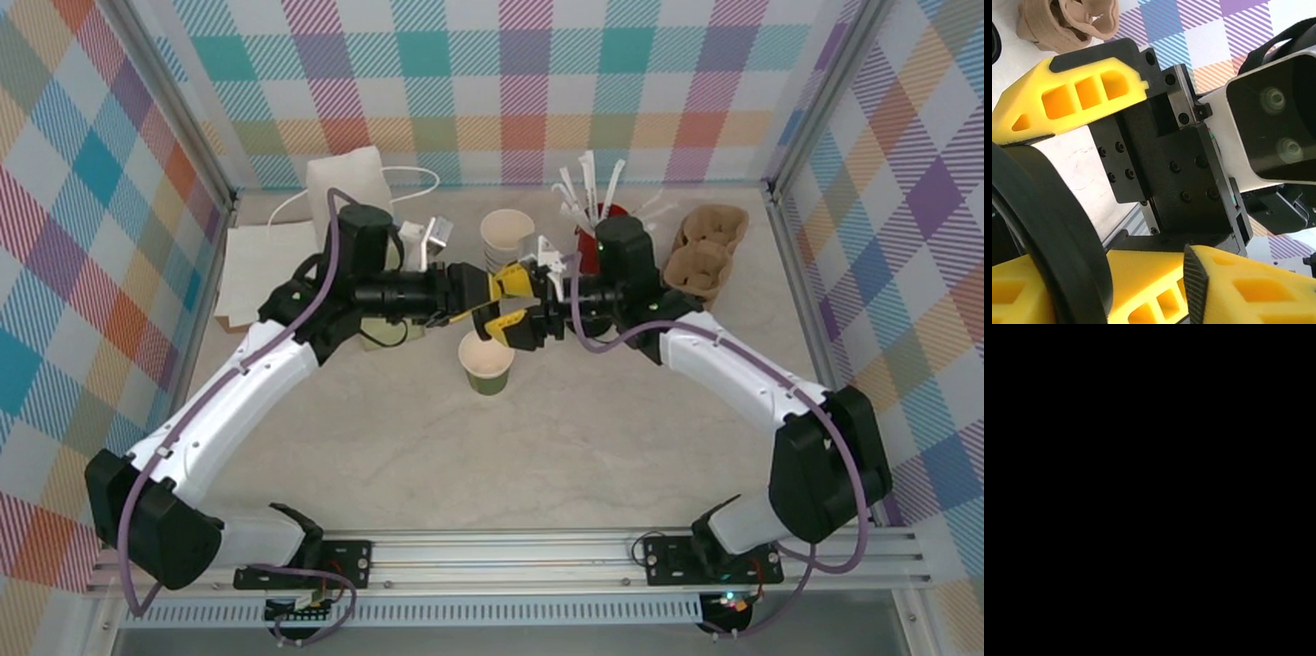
[INFO] gripper-frame up/down to the black lid at (1050, 216) (inches): 1.1 up
[INFO] the black lid at (1050, 216) L/R of the jaws: left
[INFO] camera-to-black lid at (1050, 216) distance (inches): 2.7
